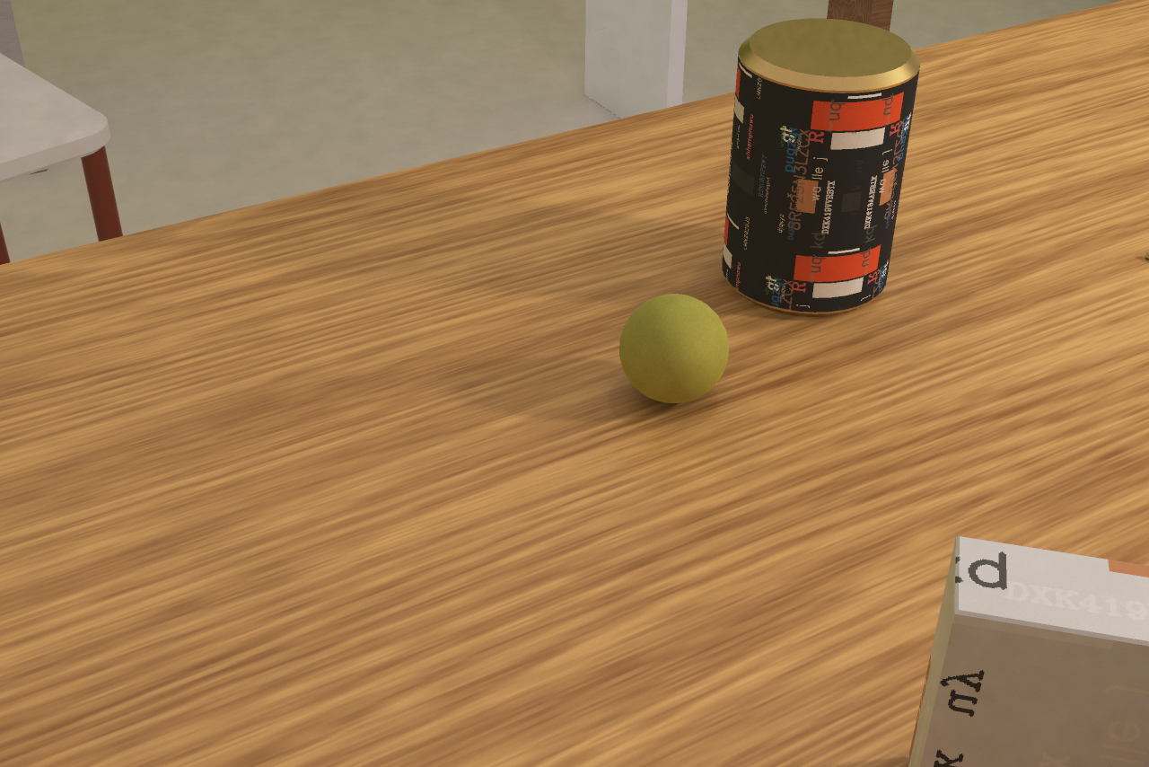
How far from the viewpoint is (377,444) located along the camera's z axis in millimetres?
523

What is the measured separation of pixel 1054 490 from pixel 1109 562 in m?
0.16

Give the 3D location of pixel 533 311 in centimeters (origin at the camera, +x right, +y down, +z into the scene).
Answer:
(-1.8, -3.2, 60.4)

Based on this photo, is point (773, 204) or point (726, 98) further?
point (726, 98)

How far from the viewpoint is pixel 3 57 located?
5.480ft

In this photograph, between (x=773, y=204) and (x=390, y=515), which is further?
(x=773, y=204)

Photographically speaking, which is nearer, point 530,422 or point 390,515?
point 390,515

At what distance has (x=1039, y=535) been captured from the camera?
48.2cm

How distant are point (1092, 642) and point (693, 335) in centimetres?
22.4

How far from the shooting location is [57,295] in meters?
0.61

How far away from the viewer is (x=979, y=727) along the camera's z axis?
1.144 ft

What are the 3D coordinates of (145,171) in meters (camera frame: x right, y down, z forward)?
(-0.763, -0.378, 2.458)

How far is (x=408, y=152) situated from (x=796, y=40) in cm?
201.9

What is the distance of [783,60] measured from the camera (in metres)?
0.55

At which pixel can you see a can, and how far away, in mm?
(817,163), 556 mm

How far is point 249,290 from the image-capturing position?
61.6cm

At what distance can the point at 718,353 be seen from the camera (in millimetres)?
526

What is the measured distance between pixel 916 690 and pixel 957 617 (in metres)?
0.10
